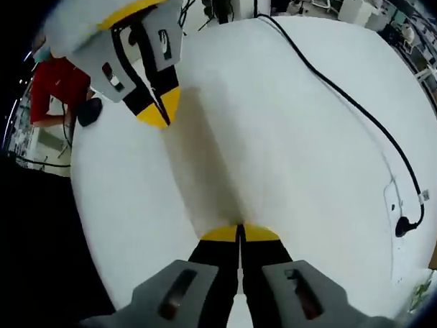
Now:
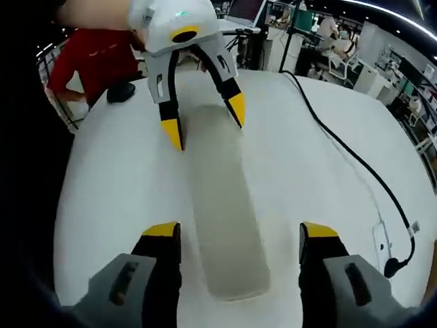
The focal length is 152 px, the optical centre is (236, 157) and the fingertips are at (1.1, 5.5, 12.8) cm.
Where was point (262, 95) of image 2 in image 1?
[240, 51]
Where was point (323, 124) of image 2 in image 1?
[317, 71]
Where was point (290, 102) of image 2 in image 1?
[274, 51]
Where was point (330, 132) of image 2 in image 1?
[327, 80]
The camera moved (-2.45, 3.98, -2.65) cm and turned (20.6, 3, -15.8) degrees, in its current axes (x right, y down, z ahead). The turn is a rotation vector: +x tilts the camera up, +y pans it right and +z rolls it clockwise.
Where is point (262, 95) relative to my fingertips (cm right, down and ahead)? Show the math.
Match in image 1: (240, 51)
Lens distortion: too large to triangulate
Depth by eye ≈ 29.8 cm
Right of the camera ≈ 5.5 cm
Down from the camera ≈ -13.1 cm
Offset = (right, down, depth) - fingertips = (5.5, -13.1, 29.8) - (1.1, 5.5, 12.8) = (4.4, -18.6, 17.0) cm
Is that point where the fingertips would close? no
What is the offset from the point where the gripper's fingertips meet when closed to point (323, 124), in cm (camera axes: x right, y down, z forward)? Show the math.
Match in image 1: (317, 71)
Lens distortion: too large to triangulate
Depth by eye ≈ 24.7 cm
Right of the camera ≈ 16.2 cm
Down from the camera ≈ -6.2 cm
Offset = (right, down, depth) - fingertips = (16.2, -6.2, 24.7) - (1.1, 5.5, 12.8) = (15.1, -11.7, 11.9) cm
Is that point where the fingertips would close? no
